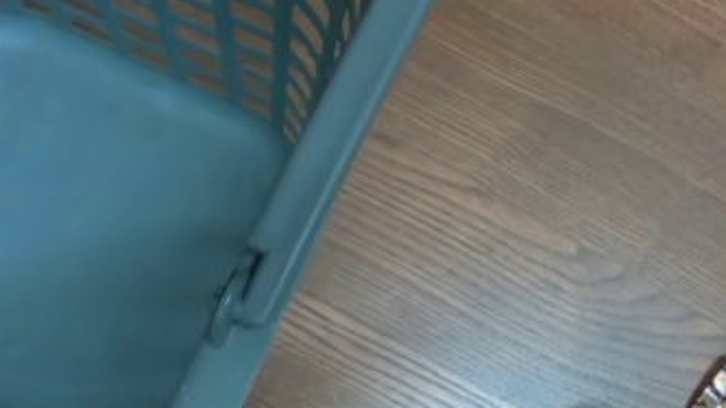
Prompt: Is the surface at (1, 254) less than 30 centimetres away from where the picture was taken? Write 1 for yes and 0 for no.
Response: 0

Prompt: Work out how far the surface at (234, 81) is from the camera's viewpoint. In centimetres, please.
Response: 44.3 centimetres

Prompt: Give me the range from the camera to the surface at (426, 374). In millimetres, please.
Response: 458 millimetres

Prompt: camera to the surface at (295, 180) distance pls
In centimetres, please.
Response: 20.4 centimetres

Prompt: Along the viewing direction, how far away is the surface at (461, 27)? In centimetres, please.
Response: 52.9 centimetres

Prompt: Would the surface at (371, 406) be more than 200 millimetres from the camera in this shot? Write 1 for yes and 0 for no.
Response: 1

